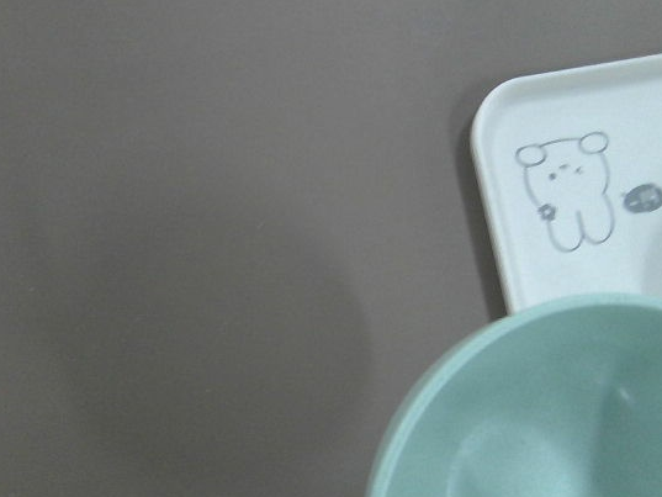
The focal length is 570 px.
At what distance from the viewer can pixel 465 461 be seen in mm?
206

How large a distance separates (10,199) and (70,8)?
4.14 inches

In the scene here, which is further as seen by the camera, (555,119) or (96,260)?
(555,119)

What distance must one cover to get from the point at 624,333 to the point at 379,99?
18.7 centimetres

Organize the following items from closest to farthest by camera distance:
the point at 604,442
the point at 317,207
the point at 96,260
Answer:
the point at 604,442 → the point at 96,260 → the point at 317,207

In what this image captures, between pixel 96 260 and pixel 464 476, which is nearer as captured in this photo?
pixel 464 476

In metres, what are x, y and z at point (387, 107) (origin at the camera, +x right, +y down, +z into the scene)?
(0.032, -0.080, 0.326)

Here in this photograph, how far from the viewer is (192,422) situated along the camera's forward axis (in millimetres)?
292

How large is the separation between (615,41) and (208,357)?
310 millimetres

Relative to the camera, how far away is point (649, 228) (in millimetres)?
344

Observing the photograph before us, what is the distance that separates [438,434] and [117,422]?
0.167 metres

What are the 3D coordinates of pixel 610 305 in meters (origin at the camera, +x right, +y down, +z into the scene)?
(0.093, 0.019, 0.191)

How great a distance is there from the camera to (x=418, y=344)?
31.7cm

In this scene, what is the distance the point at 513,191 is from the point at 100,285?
0.762 feet

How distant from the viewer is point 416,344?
317 millimetres

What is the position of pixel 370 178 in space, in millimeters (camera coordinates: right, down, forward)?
(22, -39, 320)

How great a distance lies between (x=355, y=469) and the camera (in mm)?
306

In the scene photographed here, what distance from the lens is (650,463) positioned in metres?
0.201

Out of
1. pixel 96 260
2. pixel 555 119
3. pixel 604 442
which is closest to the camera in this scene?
pixel 604 442

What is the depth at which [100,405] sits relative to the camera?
284 mm

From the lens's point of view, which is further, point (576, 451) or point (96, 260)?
point (96, 260)

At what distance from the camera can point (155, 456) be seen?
287mm

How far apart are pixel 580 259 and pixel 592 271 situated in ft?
0.034
